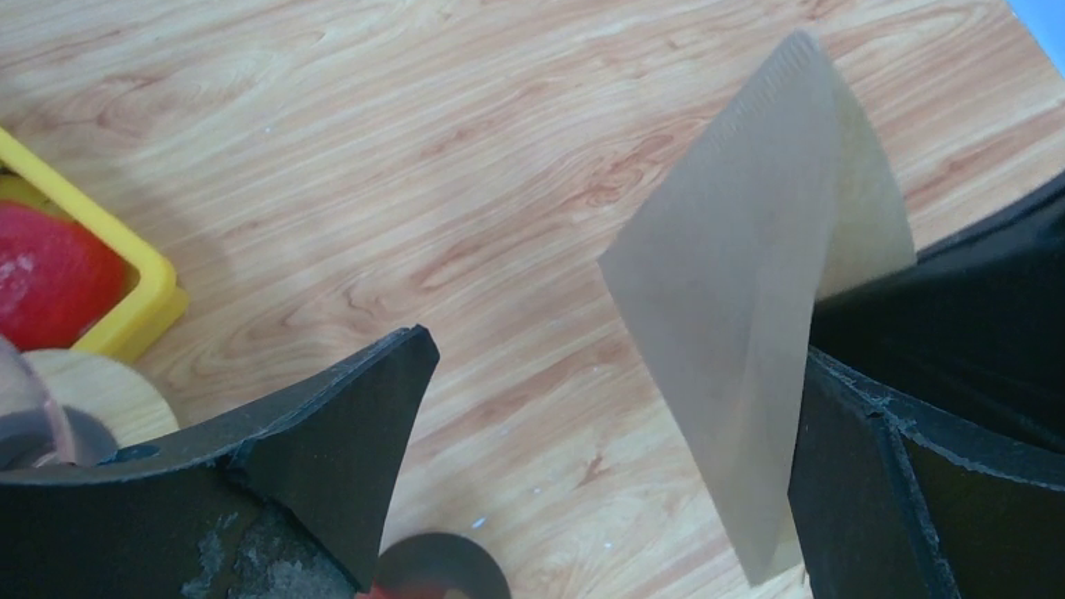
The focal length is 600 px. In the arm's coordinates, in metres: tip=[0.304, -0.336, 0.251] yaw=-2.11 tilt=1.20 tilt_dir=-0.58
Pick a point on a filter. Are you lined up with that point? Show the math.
Filter: at (753, 282)
Where the gripper would land, going straight down: (546, 412)
Offset right in the image ≈ 0.037 m
Offset up in the image ≈ 0.013 m
Image right, in the arm's axes = (cos(yaw), sin(yaw)) = (cos(-2.11), sin(-2.11)) = (-0.513, -0.858)
Image up, in the arm's axes = (-sin(yaw), cos(yaw)) = (0.858, -0.513)
Move = offset right · image right + offset up · image up = 0.037 · (-0.513, -0.858) + 0.013 · (0.858, -0.513) = (-0.008, -0.038) m
New position = tip + move = (0.304, -0.336) + (-0.008, -0.038) = (0.296, -0.374) m
Length of the move = √((-0.008)² + (-0.038)²) = 0.039 m
Lined up (within 0.02 m)? 0.039 ≥ 0.02, so no
